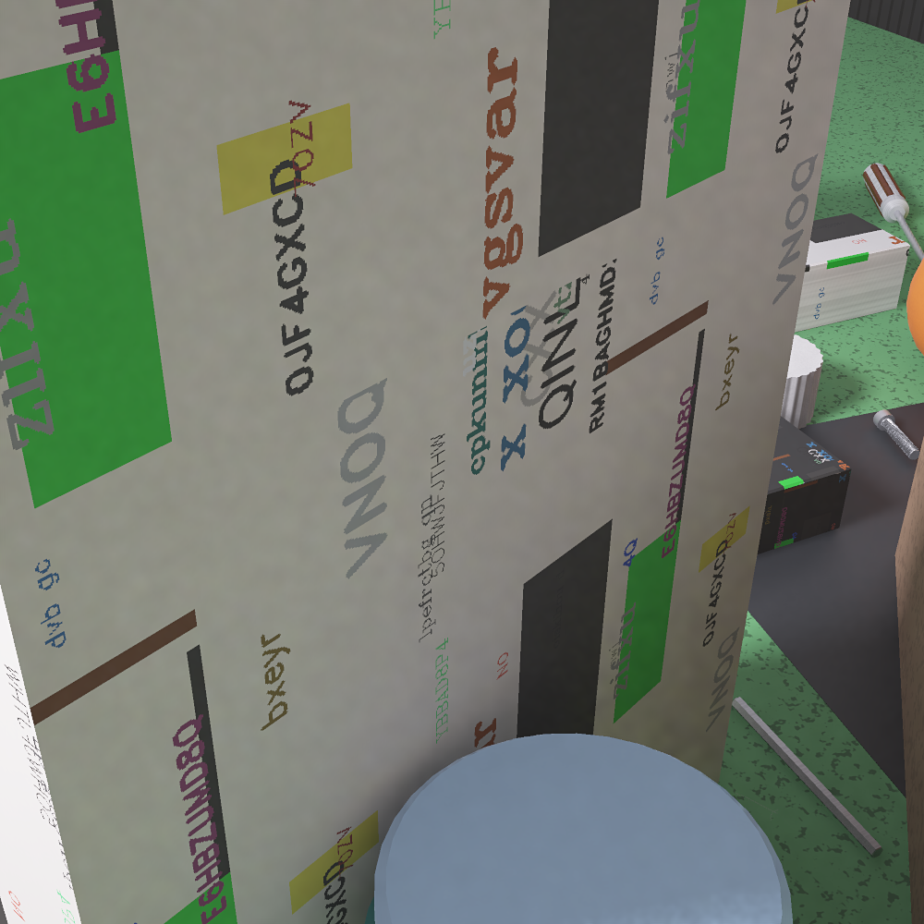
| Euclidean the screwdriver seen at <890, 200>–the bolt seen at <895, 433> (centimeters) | 24.5 |
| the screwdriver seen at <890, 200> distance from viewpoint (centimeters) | 72.7 |
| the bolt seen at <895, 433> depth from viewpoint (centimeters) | 53.3 |
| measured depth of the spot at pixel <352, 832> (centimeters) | 23.0 |
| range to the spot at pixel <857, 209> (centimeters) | 75.2 |
